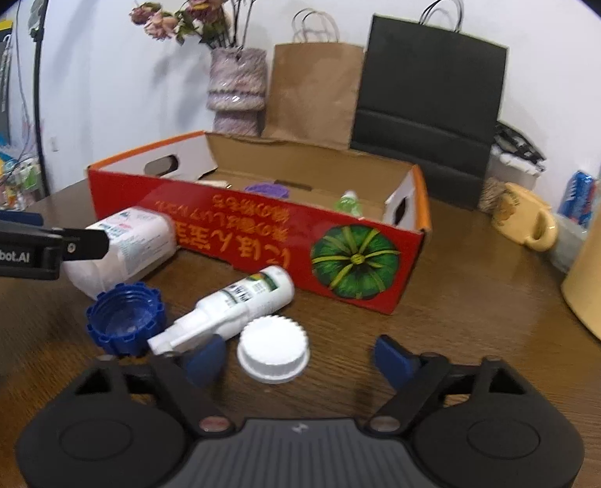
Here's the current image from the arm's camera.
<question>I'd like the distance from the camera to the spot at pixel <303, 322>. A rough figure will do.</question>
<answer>8 inches.</answer>
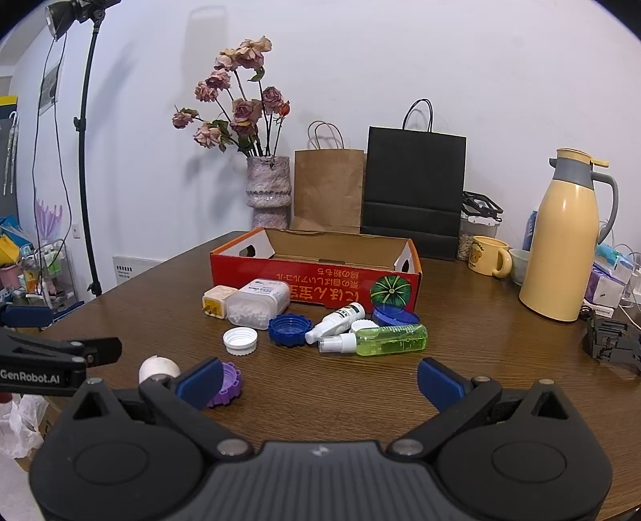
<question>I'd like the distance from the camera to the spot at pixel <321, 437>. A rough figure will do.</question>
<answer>9 inches.</answer>
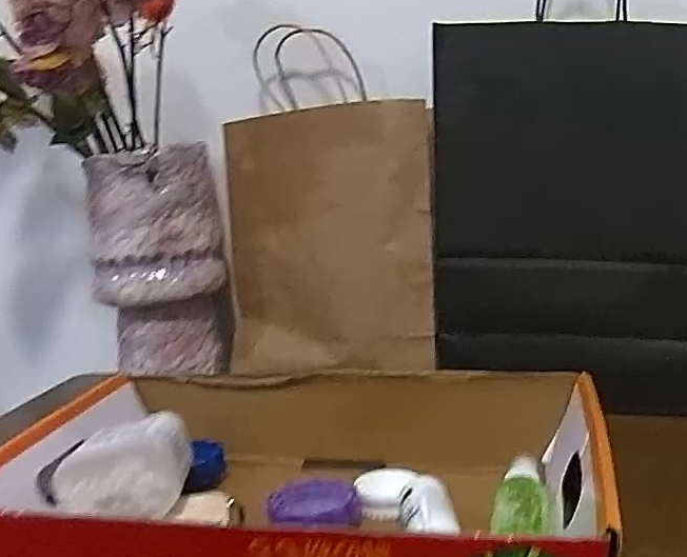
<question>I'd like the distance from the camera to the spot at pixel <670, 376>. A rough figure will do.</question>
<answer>24 inches.</answer>
